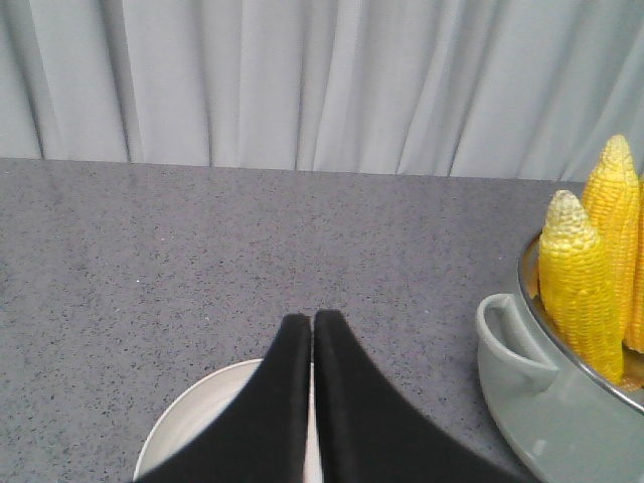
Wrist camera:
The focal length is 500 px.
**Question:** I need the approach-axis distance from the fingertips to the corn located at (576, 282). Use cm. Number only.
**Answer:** 19.3

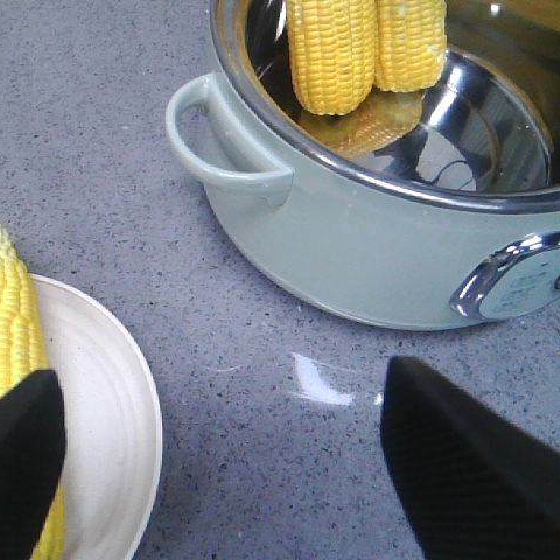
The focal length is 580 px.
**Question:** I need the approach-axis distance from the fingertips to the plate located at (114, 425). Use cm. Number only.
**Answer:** 14.9

